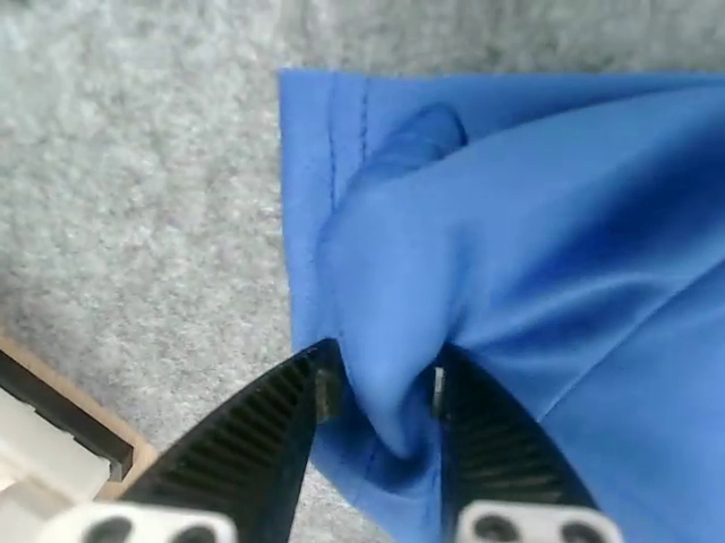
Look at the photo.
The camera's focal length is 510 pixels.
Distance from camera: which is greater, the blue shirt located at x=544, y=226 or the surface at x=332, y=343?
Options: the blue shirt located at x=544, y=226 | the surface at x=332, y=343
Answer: the surface at x=332, y=343
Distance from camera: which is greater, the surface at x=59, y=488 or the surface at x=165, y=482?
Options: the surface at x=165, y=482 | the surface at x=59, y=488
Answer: the surface at x=59, y=488
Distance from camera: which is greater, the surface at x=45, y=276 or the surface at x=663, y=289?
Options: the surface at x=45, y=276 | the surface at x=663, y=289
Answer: the surface at x=45, y=276
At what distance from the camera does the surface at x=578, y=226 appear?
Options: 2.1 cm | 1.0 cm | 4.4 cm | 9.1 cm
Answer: 9.1 cm
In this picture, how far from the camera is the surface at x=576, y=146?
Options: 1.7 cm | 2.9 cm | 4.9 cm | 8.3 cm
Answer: 8.3 cm
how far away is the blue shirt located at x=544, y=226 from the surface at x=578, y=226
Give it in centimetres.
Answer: 0.6 cm
